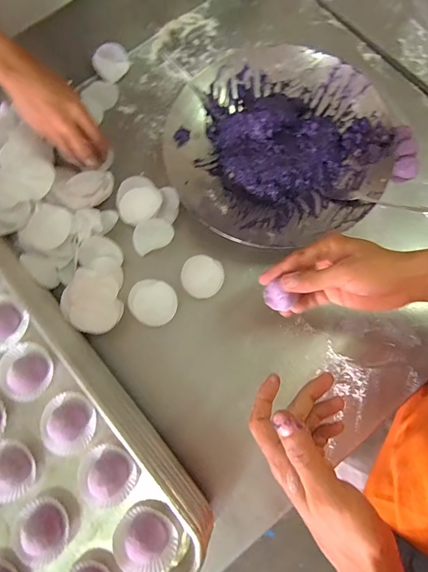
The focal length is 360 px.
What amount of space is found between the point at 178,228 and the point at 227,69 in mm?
255

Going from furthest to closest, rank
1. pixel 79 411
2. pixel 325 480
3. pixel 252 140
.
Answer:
pixel 252 140 > pixel 79 411 > pixel 325 480

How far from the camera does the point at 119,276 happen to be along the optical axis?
1.720 feet

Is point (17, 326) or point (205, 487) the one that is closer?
point (17, 326)

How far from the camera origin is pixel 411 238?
1.862 ft

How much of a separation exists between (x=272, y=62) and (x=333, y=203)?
243 millimetres

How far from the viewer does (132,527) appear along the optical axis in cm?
34.6

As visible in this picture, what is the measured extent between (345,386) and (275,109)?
38.9 cm

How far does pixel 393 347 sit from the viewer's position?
0.490 metres

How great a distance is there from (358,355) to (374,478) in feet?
0.515

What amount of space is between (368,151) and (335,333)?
0.261m

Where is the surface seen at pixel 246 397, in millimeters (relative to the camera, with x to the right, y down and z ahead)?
(45, 154, 499)

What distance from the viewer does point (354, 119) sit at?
53.3cm

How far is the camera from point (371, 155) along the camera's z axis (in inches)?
20.00

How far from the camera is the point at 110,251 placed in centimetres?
52.1

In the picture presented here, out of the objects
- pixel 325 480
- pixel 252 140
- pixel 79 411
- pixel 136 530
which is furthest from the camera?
pixel 252 140

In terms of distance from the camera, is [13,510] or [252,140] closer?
[13,510]

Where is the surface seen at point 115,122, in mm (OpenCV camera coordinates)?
(-160, -266, 588)

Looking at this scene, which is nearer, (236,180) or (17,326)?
(17,326)

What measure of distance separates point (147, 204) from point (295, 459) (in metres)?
0.406

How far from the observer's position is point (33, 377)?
0.393 metres

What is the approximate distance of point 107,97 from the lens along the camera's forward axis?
0.603 metres

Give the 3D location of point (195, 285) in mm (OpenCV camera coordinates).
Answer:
(-25, 0, 502)
